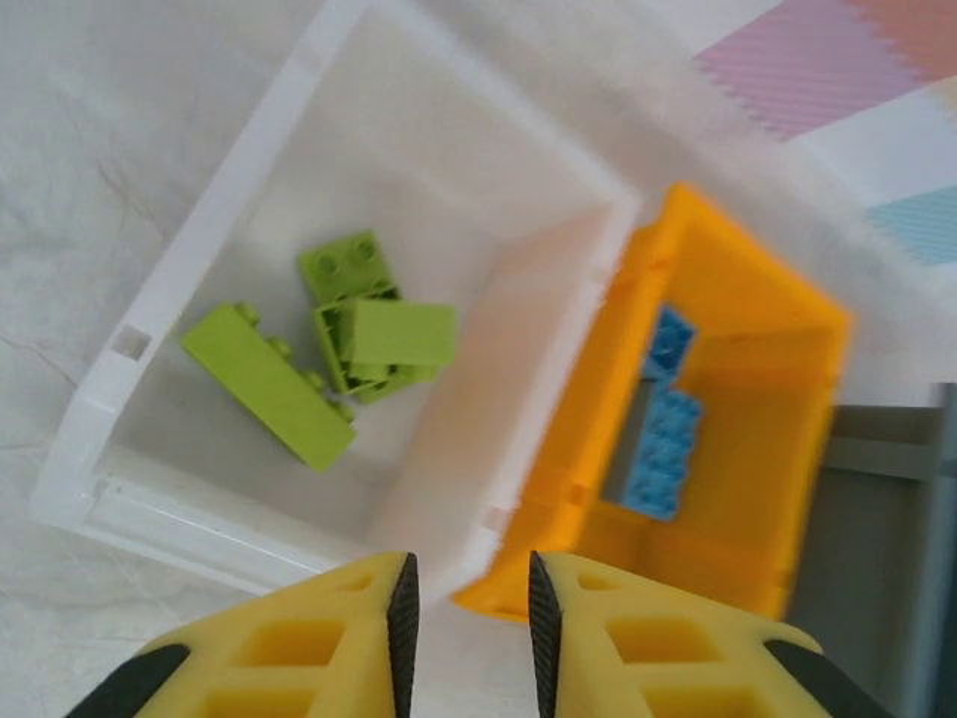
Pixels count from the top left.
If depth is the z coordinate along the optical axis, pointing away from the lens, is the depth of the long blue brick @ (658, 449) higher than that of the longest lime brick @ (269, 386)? Yes
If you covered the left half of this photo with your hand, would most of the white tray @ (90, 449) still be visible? No
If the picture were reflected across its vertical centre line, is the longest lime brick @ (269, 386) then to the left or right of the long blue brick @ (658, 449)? Right
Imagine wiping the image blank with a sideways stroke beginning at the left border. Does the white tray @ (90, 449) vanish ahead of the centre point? Yes
